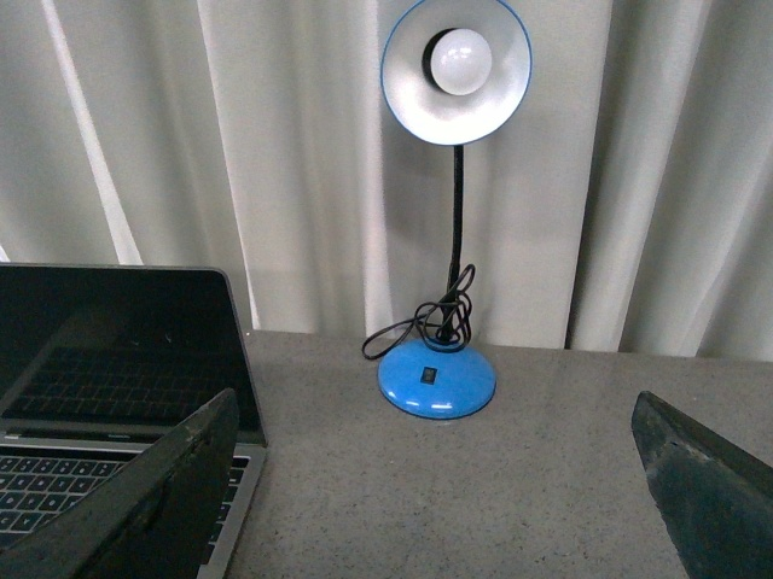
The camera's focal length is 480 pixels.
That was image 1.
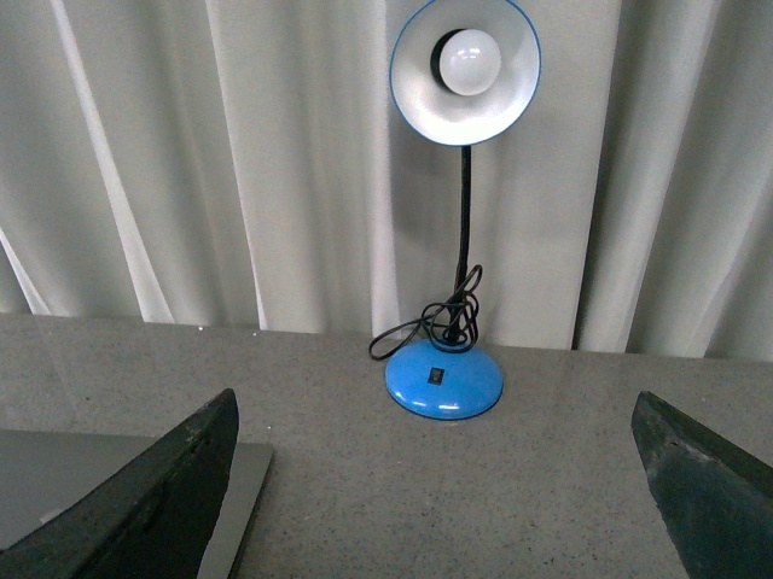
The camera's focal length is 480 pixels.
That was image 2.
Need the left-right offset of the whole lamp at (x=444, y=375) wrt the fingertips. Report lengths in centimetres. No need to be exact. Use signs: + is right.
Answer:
6
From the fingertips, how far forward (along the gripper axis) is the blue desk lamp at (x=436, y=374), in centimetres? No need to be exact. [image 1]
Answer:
35
